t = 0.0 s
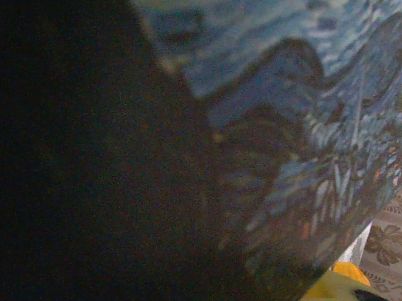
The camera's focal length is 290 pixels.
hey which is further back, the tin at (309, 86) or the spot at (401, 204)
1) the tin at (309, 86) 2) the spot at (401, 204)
2
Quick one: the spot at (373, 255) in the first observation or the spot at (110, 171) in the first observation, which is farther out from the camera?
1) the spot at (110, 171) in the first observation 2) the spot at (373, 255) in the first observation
2
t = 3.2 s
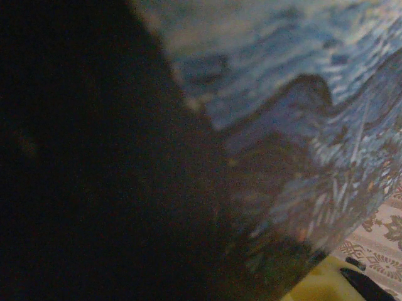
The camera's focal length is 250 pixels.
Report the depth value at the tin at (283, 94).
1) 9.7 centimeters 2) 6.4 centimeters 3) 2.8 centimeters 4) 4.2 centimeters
4
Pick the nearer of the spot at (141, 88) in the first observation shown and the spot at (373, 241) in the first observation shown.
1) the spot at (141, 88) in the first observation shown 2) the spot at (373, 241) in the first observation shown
1
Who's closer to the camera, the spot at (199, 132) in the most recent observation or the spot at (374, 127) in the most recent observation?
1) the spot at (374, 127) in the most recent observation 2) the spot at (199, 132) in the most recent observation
2
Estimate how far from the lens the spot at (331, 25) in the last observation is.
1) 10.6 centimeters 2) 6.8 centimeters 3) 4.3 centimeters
3
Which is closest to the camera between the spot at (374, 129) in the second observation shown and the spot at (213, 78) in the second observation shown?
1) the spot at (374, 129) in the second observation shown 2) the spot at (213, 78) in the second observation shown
2
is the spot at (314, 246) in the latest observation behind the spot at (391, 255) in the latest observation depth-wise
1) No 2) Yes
1
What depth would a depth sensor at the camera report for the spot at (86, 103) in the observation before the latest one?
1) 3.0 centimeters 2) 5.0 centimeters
1
